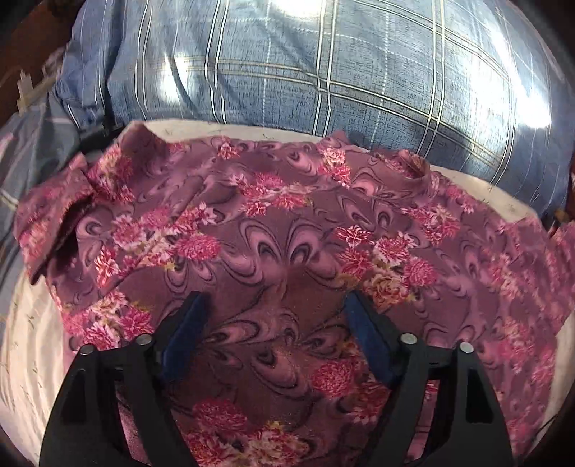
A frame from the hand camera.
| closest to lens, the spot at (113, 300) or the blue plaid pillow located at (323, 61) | the spot at (113, 300) |
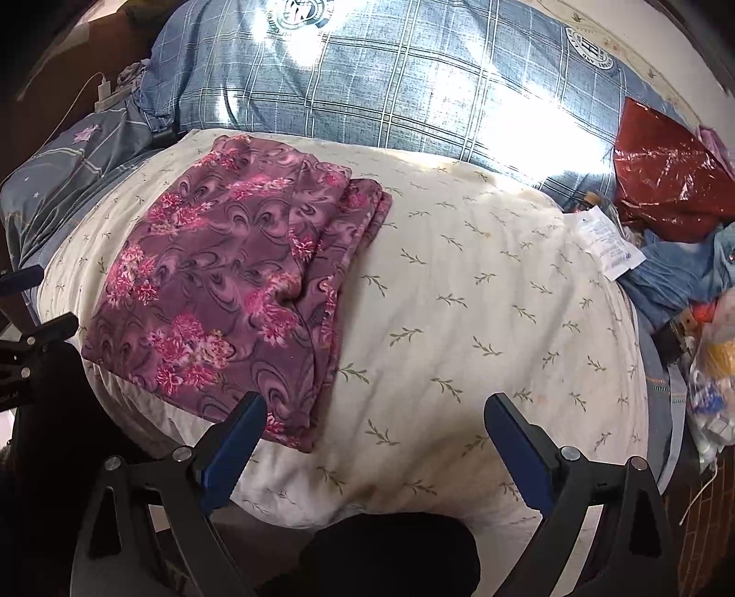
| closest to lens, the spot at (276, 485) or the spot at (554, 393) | the spot at (276, 485) |
